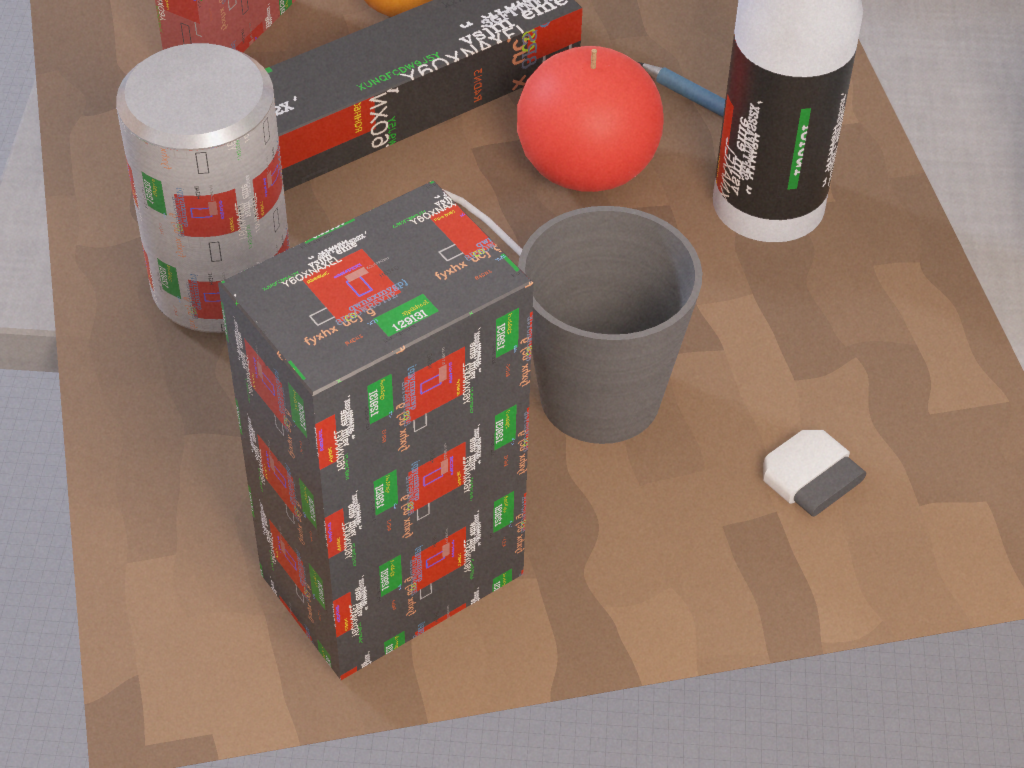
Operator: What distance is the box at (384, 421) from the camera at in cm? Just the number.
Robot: 66.9
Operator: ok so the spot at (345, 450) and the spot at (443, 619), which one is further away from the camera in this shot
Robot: spot at (443, 619)
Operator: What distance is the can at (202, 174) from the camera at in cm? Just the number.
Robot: 80.7
